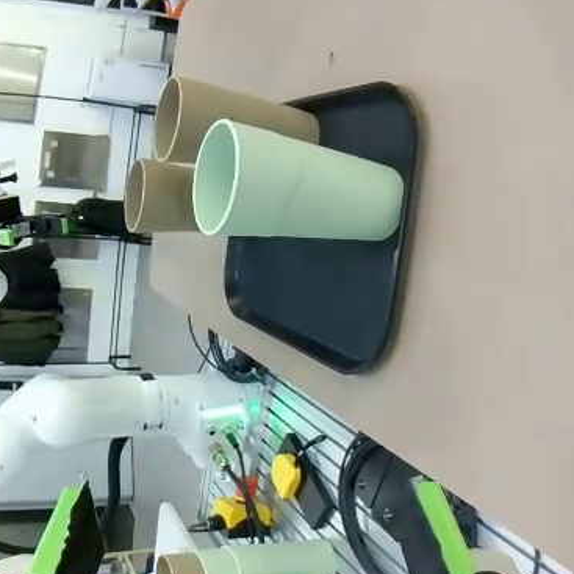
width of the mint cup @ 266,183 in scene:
7.3 cm
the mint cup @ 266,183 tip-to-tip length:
17.1 cm
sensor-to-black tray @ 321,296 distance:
56.5 cm
